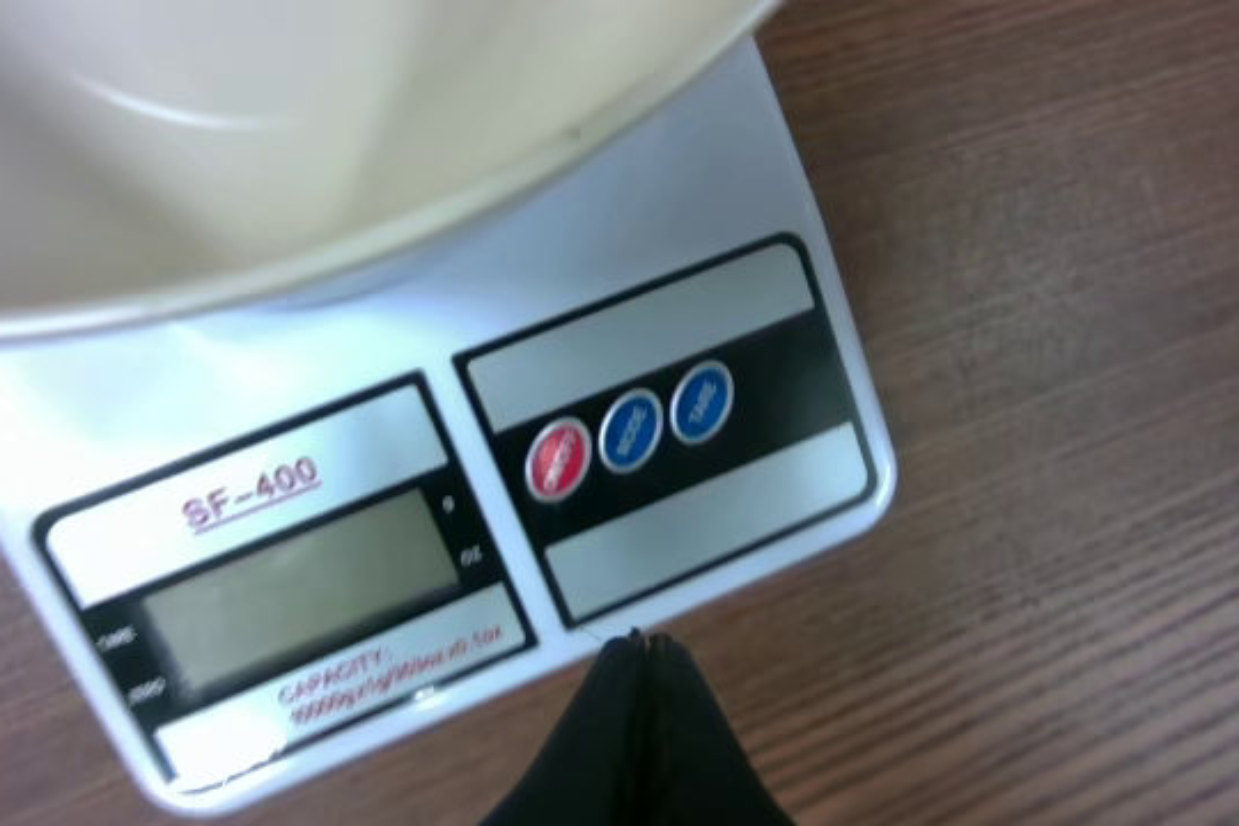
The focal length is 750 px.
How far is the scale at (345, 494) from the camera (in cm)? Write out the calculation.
Physical size ≈ 15.2 cm
Edge pixels: (32, 599), (841, 292)
Size in pixels = √((841 − 32)² + (599 − 292)²) = 865 px
Distance from the camera = focal length × physical size / size in pixels = 750 × 15.2 / 865 = 13.2 cm
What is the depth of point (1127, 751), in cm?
17.9
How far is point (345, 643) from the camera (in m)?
0.133
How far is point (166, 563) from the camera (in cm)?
12.6
